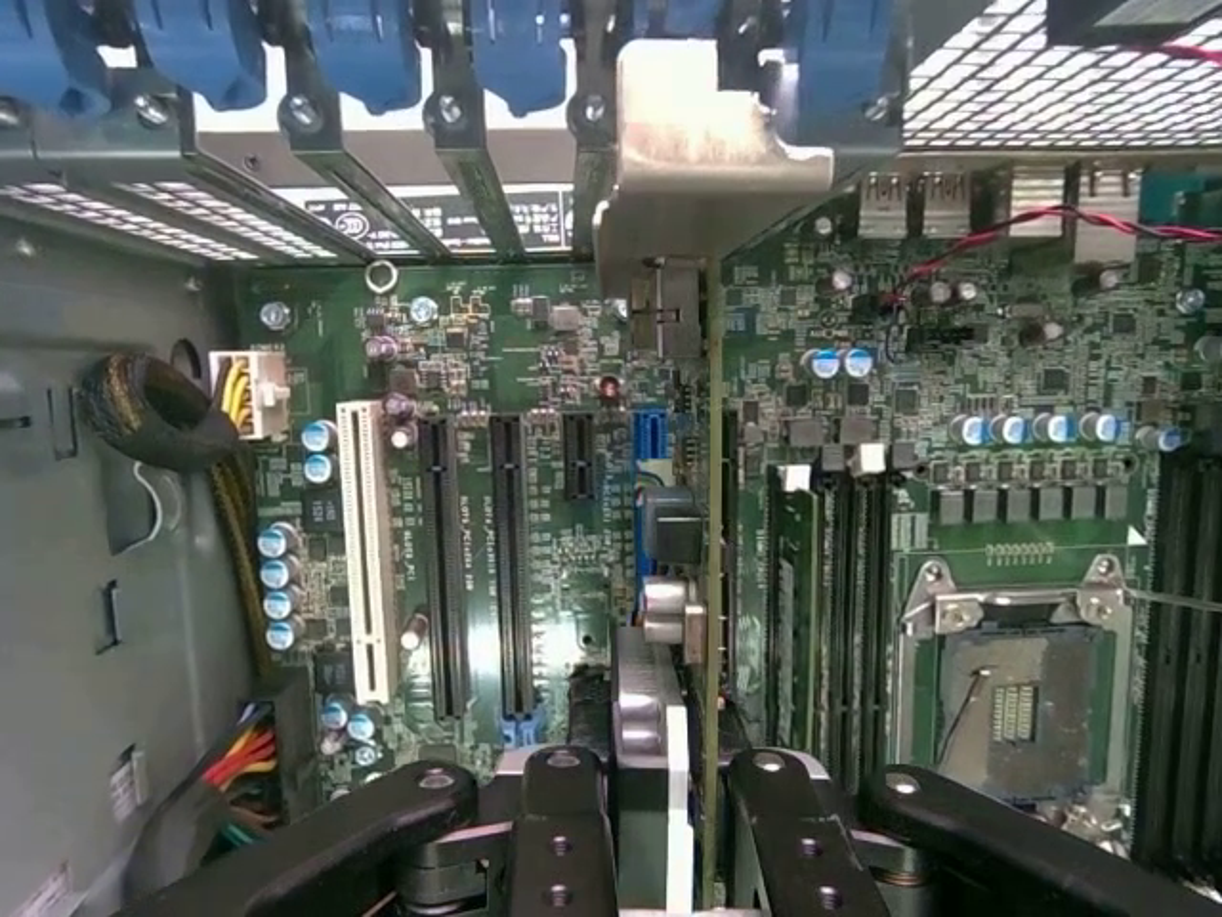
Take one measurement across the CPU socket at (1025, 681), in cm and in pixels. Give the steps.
Physical span: about 7.7 cm
Opposite edges: (896, 681), (1129, 681)
Span in pixels = 1129 - 896 = 233 px
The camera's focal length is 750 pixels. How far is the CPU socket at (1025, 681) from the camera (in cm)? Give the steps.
Distance = focal length * physical span / span in pixels = 750 * 7.7 / 233 = 24.8 cm
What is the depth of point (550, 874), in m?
0.078
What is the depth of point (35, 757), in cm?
14.0
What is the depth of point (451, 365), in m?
0.216
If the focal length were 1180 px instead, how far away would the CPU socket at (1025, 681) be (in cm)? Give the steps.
Distance = focal length * physical span / span in pixels = 1180 * 7.7 / 233 = 39.0 cm
